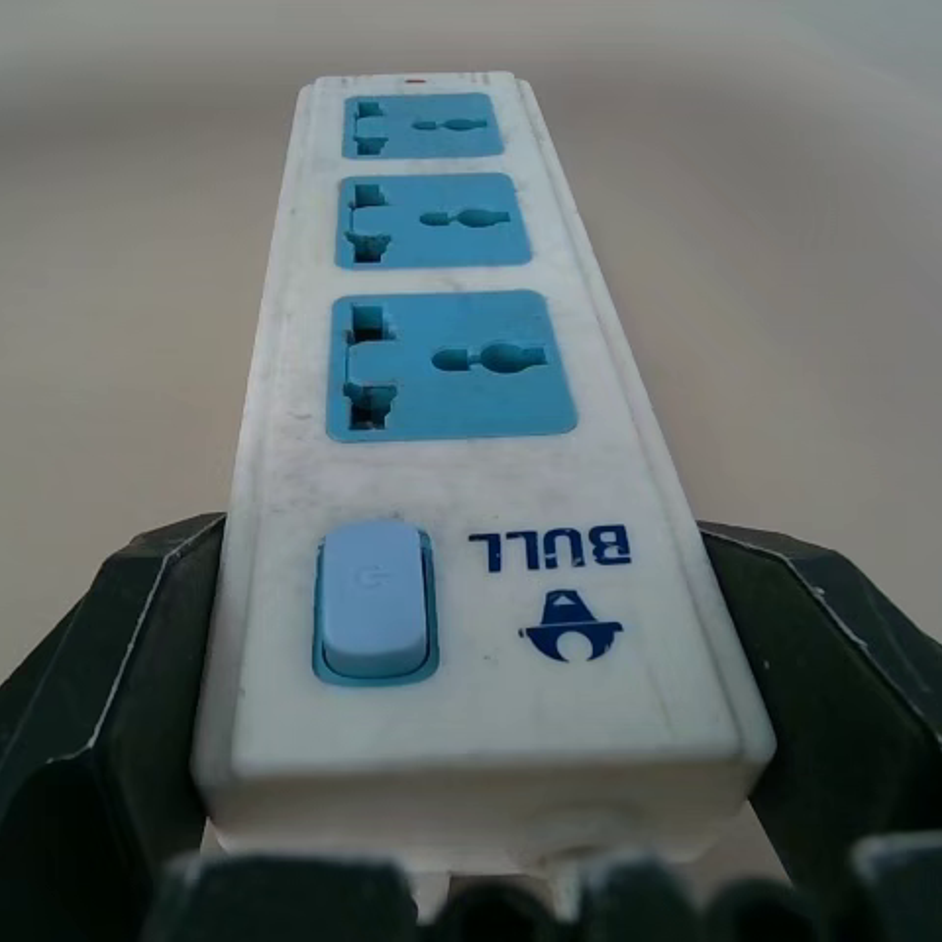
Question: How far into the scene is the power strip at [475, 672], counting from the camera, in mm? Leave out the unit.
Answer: 74

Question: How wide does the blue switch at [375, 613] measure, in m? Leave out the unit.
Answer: 0.011

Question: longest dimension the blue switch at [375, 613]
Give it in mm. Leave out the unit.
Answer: 17

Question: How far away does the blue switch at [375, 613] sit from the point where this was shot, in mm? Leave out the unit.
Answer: 76

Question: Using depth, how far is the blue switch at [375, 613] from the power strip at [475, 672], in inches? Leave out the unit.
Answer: 0.4

